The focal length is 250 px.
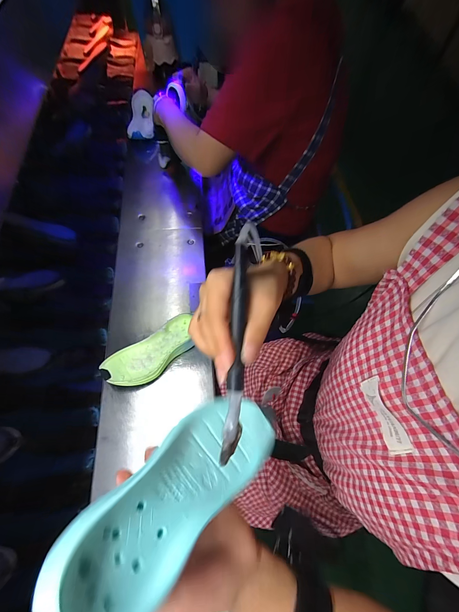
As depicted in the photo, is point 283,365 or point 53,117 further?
point 53,117

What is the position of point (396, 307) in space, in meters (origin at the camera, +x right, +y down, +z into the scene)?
(0.151, 0.003, 0.222)

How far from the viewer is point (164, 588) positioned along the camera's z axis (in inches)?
5.42

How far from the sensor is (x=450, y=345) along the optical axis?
17.0 cm

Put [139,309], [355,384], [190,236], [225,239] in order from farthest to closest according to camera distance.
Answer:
[225,239] → [190,236] → [139,309] → [355,384]

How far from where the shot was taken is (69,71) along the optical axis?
4.401 ft

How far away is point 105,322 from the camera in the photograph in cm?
69.2

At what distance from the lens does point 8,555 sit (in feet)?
1.296

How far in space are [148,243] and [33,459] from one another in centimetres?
56.9

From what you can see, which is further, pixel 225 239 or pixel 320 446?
pixel 225 239

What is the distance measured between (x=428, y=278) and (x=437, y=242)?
28mm

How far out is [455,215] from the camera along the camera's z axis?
0.619 feet

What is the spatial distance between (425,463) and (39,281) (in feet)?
2.780

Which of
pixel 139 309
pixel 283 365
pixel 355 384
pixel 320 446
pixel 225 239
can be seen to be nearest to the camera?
pixel 355 384

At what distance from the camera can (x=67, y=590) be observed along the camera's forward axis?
115mm

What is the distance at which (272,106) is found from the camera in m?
0.559

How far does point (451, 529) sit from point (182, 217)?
82.9cm

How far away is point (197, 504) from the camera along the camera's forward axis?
7.28 inches

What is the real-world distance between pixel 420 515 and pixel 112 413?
51.6 cm

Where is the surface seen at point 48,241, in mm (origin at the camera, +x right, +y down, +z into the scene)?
(-530, -179, 782)

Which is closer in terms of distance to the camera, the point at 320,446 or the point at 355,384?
the point at 355,384

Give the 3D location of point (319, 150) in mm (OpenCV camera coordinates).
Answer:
(232, -393, 685)

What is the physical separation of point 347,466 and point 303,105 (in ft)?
2.303
